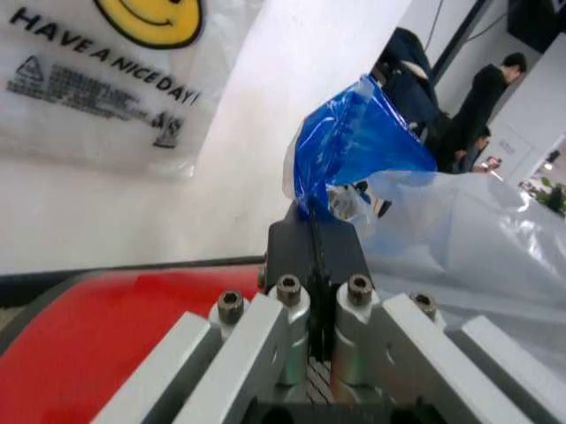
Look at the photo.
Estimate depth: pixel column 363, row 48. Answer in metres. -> 0.615
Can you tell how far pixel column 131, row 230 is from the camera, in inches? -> 19.4
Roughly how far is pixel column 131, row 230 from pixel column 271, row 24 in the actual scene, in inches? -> 13.7
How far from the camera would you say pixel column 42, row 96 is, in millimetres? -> 297
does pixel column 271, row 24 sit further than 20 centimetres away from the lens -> yep
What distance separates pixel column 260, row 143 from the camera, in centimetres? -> 57.8
